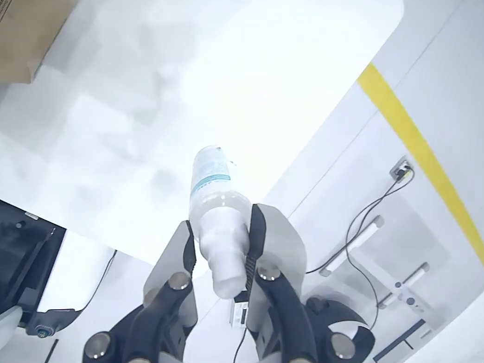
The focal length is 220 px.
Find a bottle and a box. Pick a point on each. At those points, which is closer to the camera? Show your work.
Bottle: pixel (219, 213), depth ≈ 11.3 cm
Box: pixel (7, 45), depth ≈ 19.8 cm
Comparison: 11.3 < 19.8
Answer: bottle
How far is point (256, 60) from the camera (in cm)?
32.0
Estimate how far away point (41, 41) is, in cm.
24.0
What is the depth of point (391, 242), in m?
1.505
